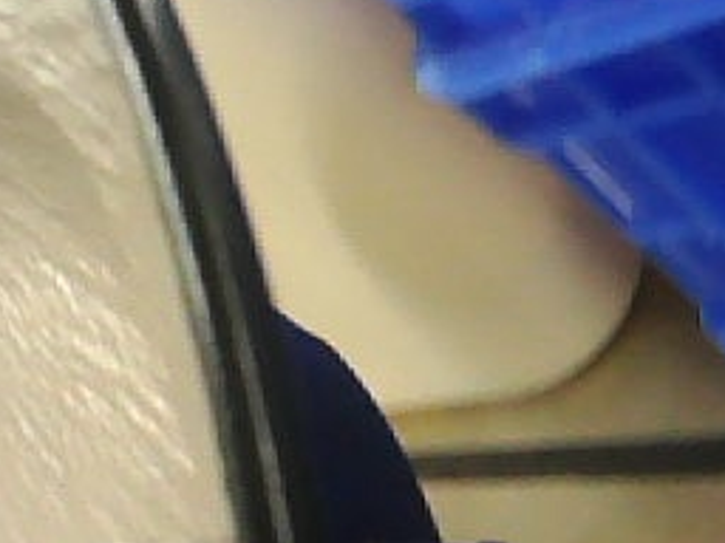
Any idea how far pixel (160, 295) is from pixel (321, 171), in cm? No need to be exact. approx. 33 cm
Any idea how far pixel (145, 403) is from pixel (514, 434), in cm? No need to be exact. approx. 37 cm
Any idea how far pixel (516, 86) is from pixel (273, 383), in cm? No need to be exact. approx. 25 cm
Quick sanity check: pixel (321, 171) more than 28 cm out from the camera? yes
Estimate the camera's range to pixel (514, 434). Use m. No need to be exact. approx. 0.52 m
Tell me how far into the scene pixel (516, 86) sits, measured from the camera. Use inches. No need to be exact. approx. 14 in
